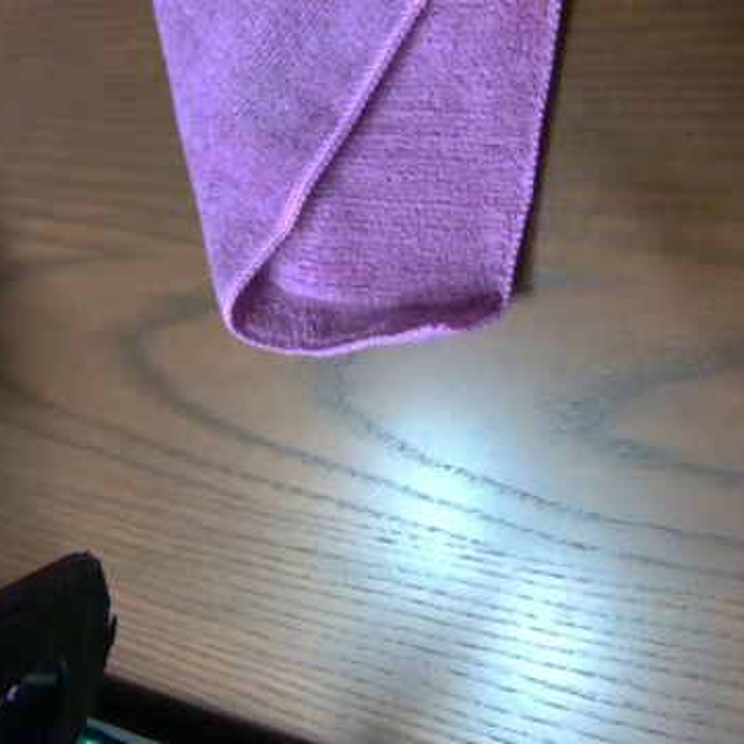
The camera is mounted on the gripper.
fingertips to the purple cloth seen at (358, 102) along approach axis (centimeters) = 16
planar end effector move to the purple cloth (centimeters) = 2 to the left; 6 up
